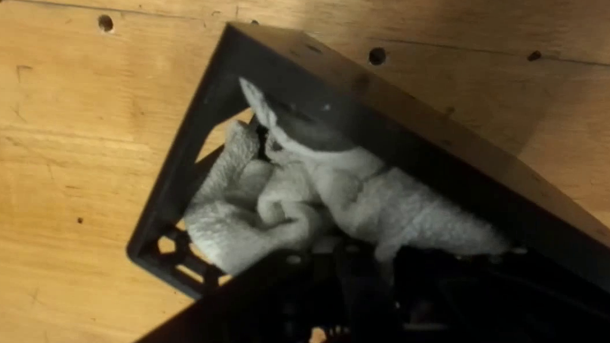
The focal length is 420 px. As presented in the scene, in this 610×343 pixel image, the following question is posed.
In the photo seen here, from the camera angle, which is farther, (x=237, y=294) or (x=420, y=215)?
(x=420, y=215)

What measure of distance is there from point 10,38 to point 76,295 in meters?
0.183

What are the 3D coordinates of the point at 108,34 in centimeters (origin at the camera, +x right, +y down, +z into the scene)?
(-11.6, -8.1, 24.7)

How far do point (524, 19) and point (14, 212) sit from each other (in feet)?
1.122

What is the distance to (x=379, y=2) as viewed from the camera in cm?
22.1

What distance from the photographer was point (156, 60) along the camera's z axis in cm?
24.7

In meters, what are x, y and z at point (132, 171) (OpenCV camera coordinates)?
(-0.112, 0.000, 0.271)

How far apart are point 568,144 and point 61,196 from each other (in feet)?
1.025

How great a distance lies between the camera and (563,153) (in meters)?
0.230

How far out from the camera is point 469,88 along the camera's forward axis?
8.96 inches

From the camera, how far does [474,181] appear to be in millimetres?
116

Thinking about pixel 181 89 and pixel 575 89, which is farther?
pixel 181 89

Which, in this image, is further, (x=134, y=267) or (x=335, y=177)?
(x=134, y=267)

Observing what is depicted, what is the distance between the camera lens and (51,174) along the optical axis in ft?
0.922

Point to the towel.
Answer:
[292, 184]

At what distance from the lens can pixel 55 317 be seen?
317 mm

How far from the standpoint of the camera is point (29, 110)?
0.882ft

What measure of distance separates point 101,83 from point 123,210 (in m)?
0.084
